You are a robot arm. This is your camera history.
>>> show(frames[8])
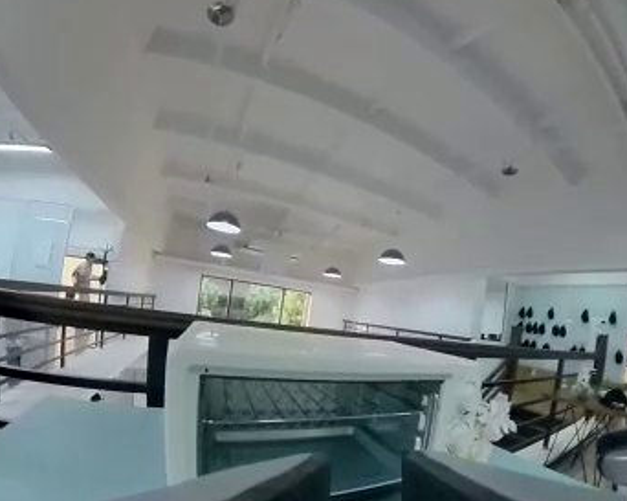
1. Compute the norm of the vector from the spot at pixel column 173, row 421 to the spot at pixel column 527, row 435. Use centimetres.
302
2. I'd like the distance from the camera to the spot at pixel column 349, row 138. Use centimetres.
412
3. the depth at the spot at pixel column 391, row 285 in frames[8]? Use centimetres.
633
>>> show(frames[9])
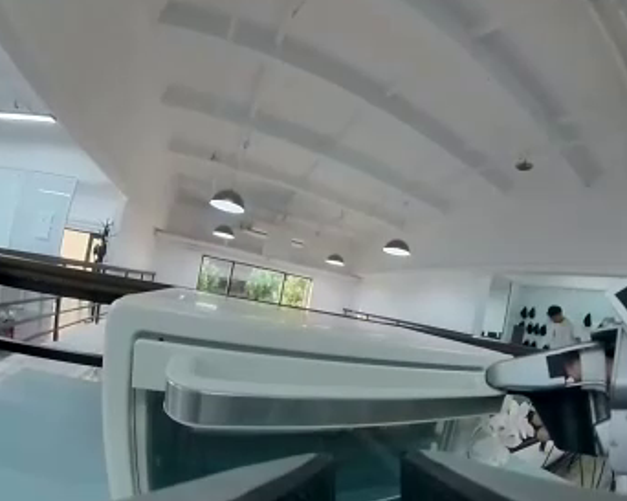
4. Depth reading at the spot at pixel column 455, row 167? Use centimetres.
419
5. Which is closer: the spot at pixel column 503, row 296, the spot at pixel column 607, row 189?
spot at pixel column 607, row 189
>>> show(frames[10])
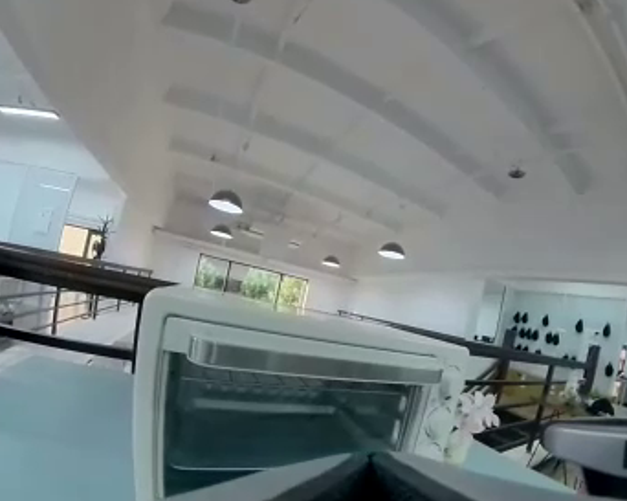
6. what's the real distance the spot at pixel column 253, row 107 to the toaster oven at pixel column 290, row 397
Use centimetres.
434
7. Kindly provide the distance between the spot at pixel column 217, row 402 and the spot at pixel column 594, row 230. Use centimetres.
487
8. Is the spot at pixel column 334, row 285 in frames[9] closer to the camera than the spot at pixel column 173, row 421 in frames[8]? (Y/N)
N
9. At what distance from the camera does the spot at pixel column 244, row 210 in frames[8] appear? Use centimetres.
594
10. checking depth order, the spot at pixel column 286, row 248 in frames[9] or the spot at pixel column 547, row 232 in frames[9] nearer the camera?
spot at pixel column 547, row 232 in frames[9]
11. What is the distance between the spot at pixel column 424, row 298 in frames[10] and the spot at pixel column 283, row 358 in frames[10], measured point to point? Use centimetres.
578
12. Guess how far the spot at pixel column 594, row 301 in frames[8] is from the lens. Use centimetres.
362
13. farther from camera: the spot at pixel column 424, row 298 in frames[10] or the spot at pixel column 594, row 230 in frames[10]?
spot at pixel column 424, row 298 in frames[10]
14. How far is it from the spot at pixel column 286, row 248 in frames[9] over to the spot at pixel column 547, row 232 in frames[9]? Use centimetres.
522
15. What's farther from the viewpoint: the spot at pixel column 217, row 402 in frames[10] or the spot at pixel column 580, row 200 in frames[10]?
spot at pixel column 580, row 200 in frames[10]
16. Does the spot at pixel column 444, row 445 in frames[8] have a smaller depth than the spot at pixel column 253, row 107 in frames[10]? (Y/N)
Y
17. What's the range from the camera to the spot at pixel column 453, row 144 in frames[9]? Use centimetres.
374
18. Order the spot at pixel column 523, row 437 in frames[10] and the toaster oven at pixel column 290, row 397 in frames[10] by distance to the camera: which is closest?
toaster oven at pixel column 290, row 397 in frames[10]
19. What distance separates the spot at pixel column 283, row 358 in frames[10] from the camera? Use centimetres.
22
